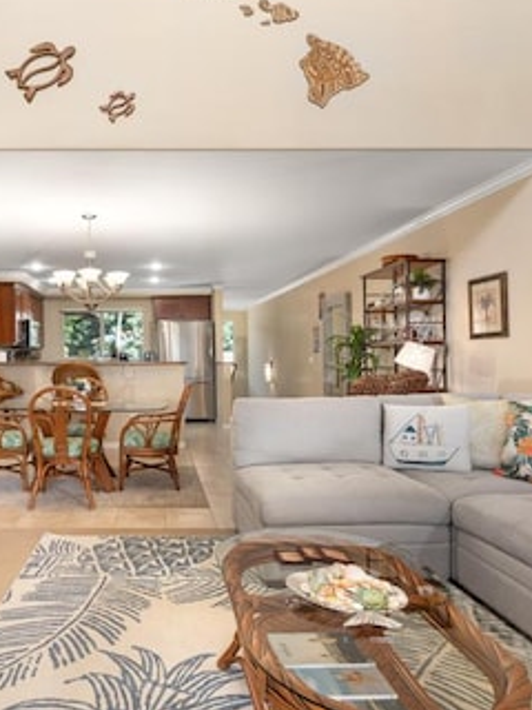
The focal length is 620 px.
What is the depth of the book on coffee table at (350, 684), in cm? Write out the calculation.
Edges: (289, 668), (397, 698)
Actual size: about 25.3 cm
Apparent size = sqrt((397 - 289)^2 + (698 - 668)^2) = 112 px
Depth = focal length * actual size / apparent size = 620 * 25.3 / 112 = 140.1 cm
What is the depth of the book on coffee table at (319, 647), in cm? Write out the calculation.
Edges: (272, 650), (360, 648)
Actual size: about 21.6 cm
Apparent size = sqrt((360 - 272)^2 + (650 - 648)^2) = 88 px
Depth = focal length * actual size / apparent size = 620 * 21.6 / 88 = 152.2 cm
